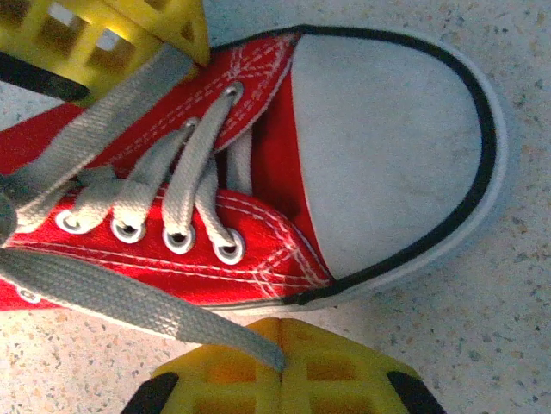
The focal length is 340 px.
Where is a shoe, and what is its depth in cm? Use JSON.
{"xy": [343, 159], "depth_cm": 8.3}
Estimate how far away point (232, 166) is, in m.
0.09
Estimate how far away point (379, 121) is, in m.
0.08
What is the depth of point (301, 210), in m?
0.09
